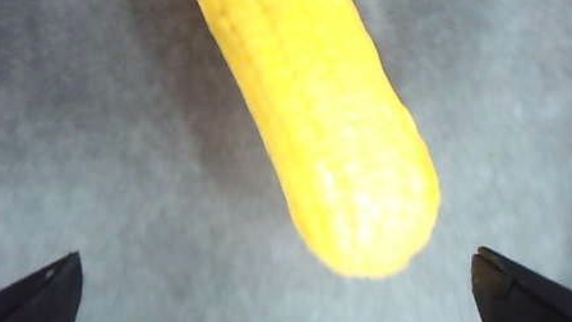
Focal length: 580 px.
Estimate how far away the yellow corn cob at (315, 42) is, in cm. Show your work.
Physical span ≈ 3.9 cm
Opposite edges: (235, 78), (362, 22)
Apparent span = √((362 - 235)² + (78 - 22)²) = 139 px
Distance = focal length × physical span / apparent span = 580 × 3.9 / 139 = 16.3 cm
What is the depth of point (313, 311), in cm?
21.3
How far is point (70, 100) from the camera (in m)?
0.19
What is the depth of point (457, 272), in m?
0.22
